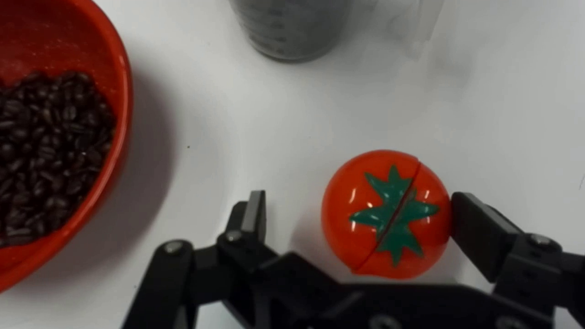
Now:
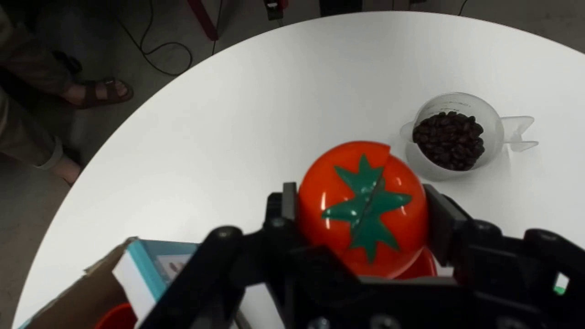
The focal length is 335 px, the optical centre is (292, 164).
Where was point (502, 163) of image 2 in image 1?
[387, 74]
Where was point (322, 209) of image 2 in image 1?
moved
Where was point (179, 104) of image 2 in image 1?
out of view
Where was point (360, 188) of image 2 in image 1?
moved
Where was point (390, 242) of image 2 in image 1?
moved
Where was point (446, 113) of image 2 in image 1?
out of view
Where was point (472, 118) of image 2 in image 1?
out of view
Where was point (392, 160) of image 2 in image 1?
moved
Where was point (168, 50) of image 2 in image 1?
out of view
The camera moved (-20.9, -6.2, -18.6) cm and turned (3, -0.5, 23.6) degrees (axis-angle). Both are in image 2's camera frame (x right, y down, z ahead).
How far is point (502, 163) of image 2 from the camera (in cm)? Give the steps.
Match in image 1: (387, 74)
Lens distortion: small
With the camera's turn undone = (387, 74) rotated by (-3, 0.5, -23.6) degrees = (349, 61)
Parallax in x = 349 - 502 = -153 px
Pixels from centre = 349 - 292 = 57 px
Depth = (focal length × move right - pixels from centre × move ahead) / parallax = (335 × (-20.9) - 57 × (-18.6)) / (-153) = (-7001.5 - (-1060.2)) / (-153) = -5941.3 / (-153) = 38.8 cm
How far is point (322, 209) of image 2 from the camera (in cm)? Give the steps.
Match in image 1: it moved, so can't triangulate
Depth by eye ≈ 14.1 cm
